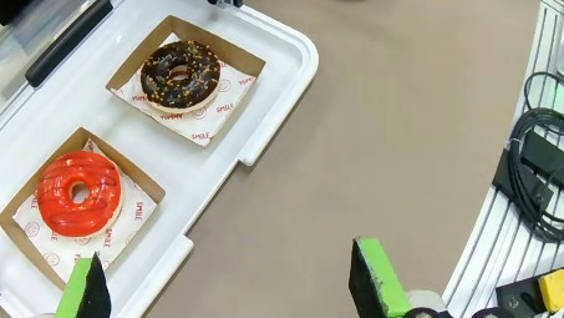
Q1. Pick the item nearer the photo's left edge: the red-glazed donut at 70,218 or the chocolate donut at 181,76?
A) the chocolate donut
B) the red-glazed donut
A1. B)

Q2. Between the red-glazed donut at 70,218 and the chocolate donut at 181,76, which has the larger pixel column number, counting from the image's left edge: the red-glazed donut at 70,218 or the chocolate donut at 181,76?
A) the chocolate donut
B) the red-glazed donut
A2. A)

